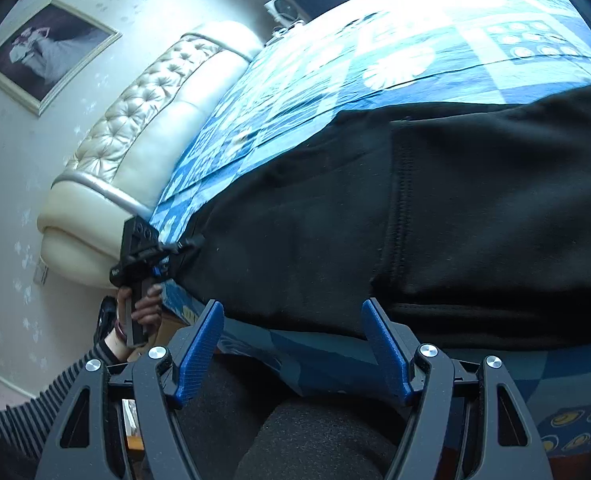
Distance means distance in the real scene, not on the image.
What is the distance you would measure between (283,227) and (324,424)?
0.598 feet

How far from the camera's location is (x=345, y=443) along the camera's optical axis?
11.1cm

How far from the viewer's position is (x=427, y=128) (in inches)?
5.61

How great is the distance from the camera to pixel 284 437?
0.130m

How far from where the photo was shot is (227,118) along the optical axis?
2.758 feet

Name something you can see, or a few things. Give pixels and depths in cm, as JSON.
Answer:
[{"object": "blue patterned cover", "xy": [409, 66], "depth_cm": 23.8}, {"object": "cream tufted headboard", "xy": [131, 134], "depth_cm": 92.0}]

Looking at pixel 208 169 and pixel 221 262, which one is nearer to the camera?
pixel 221 262

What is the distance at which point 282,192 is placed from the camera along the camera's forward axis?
0.871 feet

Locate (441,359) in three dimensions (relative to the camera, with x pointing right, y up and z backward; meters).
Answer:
(0.050, -0.040, -0.064)

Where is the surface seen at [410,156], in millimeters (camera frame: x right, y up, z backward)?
(81, 59, -150)

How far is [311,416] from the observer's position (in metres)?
0.141

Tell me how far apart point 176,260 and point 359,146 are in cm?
32.4

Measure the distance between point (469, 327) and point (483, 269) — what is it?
2.9 cm

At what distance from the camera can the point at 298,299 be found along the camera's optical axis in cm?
18.4

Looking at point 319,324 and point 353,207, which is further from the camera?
point 353,207

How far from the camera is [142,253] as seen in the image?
0.301 m

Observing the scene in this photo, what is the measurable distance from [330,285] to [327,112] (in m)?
0.260

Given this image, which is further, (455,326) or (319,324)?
(319,324)
